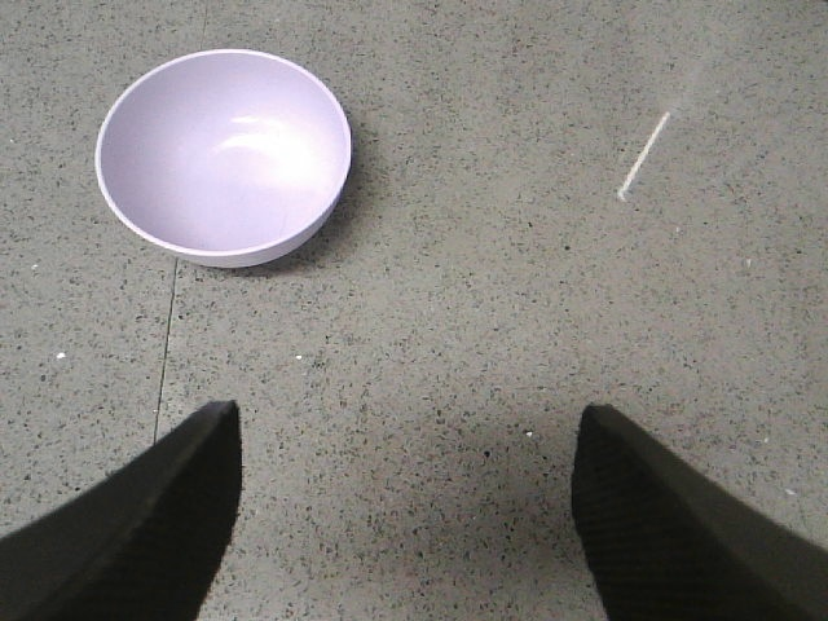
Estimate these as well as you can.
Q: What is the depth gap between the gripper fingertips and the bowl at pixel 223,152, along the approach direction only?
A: Something like 300 mm.
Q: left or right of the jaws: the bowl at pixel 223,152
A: Left, no doubt.
